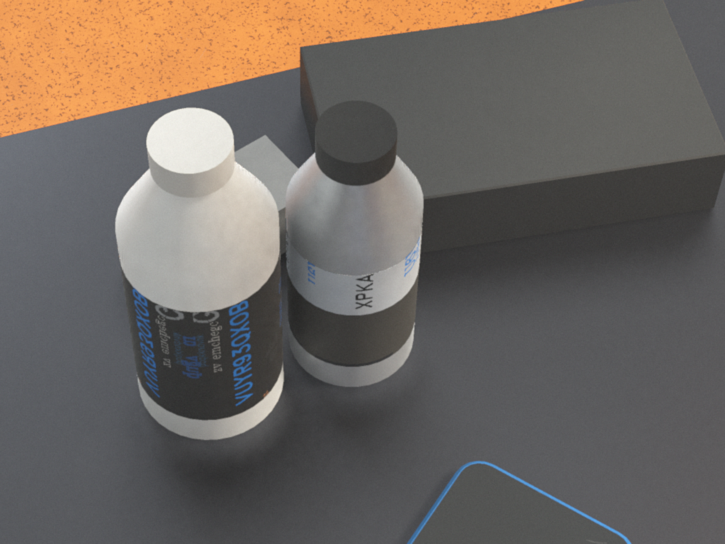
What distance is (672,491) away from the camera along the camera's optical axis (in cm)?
70.1

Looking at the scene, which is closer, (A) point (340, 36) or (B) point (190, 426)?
(B) point (190, 426)

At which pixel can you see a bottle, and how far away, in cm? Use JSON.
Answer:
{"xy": [352, 249], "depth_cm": 65.4}

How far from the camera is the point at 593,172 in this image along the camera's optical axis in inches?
29.49

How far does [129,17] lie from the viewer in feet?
6.20

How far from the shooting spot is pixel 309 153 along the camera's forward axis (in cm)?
80.3

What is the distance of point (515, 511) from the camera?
2.247 ft

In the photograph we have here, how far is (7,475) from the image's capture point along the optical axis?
2.295ft

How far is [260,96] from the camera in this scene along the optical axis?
0.82 meters

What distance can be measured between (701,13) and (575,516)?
0.969ft

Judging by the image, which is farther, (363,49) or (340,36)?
(340,36)

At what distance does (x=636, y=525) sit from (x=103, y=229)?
0.867 feet

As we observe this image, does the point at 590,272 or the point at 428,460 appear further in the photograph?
the point at 590,272

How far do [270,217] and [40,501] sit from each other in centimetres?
15.3

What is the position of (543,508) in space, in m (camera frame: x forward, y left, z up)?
(0.686, -0.071, -0.092)

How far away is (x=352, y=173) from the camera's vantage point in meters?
0.64

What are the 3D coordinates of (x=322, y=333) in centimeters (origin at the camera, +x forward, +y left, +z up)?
(70.1, 1.6, -2.4)

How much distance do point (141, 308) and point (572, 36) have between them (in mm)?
258
